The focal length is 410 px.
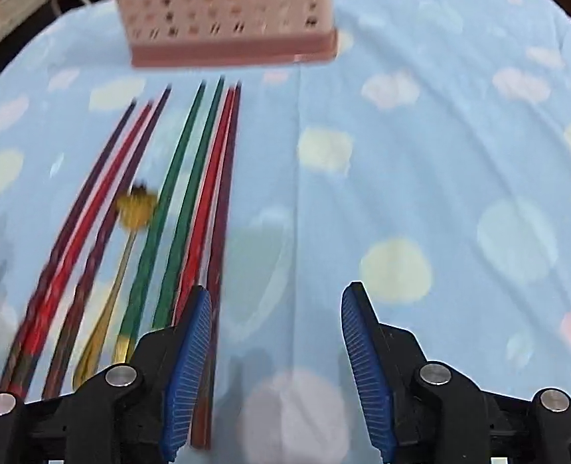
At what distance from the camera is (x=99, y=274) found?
20.5 centimetres

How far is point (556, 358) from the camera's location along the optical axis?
0.490 ft

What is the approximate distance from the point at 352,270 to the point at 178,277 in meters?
0.084

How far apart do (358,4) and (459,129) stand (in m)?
0.212

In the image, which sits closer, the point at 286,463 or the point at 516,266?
the point at 286,463

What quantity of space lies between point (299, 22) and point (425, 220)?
0.185m

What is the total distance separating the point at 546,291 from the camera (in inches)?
6.65

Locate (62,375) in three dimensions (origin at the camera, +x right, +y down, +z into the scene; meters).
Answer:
(-0.107, 0.072, 0.170)

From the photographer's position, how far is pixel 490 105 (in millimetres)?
252

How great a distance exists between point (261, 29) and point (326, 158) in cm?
13.3

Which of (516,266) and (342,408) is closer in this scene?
(342,408)

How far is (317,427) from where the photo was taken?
15.0 centimetres

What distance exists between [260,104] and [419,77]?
12.0 centimetres

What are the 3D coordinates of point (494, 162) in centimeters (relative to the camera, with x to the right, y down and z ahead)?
(12.4, -3.9, 22.0)

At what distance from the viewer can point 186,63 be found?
32.0cm

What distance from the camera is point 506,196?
205 millimetres

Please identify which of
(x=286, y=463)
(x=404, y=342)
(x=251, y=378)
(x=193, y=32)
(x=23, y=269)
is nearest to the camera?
(x=404, y=342)

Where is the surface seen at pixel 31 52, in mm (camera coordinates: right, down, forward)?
(-312, -213, 399)

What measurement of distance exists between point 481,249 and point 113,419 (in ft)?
0.588

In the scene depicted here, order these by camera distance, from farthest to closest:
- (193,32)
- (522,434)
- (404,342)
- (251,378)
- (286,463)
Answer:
1. (193,32)
2. (251,378)
3. (286,463)
4. (404,342)
5. (522,434)

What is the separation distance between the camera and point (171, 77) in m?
0.311

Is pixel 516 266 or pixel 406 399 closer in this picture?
pixel 406 399

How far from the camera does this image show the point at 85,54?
1.196 ft
